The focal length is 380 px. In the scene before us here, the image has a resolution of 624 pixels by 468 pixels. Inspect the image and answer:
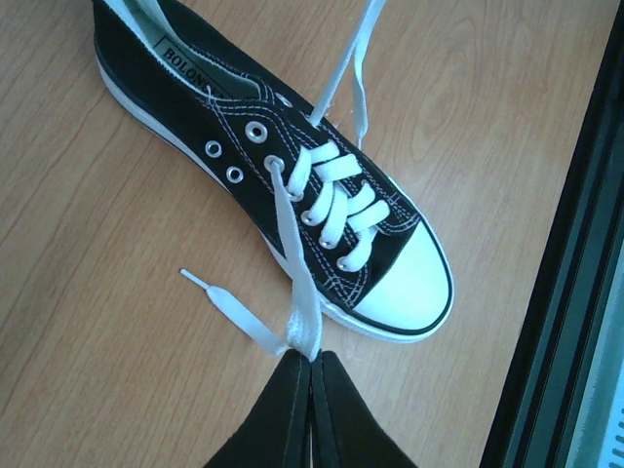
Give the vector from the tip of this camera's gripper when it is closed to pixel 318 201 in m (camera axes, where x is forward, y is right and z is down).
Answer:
(0.089, 0.004, -0.051)

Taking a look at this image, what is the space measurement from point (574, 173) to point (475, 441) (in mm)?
236

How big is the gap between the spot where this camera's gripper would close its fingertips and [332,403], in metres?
0.029

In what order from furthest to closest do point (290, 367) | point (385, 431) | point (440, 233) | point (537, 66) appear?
point (537, 66), point (440, 233), point (385, 431), point (290, 367)

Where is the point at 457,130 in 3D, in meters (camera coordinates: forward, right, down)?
(0.287, 0.113, -0.080)

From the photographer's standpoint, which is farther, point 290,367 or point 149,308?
point 149,308

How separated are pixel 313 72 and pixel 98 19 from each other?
129mm

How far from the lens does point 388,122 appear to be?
0.270m

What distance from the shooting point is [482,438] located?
10.64 inches

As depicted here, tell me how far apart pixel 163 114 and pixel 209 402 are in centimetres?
16.0

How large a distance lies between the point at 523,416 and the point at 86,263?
1.039ft

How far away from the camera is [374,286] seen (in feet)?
0.676

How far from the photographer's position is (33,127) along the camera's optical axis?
8.04 inches

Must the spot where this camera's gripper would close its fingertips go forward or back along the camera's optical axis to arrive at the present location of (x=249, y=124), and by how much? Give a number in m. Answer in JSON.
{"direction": "forward", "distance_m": 0.078}

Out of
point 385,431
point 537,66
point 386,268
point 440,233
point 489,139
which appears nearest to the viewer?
point 386,268

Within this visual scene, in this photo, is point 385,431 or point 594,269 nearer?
point 385,431

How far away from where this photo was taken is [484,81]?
0.979 ft

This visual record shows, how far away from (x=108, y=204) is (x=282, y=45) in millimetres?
149

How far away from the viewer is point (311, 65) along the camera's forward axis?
256 mm

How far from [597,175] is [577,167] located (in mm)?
19

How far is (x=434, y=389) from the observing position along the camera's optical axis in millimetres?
262

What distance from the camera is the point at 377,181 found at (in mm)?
212

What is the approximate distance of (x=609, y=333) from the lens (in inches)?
12.41

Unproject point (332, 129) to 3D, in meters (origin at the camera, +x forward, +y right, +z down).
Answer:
(0.203, 0.013, -0.057)

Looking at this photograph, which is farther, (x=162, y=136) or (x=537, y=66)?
(x=537, y=66)

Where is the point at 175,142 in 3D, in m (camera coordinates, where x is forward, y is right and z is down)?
(0.205, -0.071, -0.050)

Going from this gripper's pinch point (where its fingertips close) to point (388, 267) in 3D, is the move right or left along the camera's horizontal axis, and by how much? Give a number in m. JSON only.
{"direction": "right", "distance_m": 0.043}
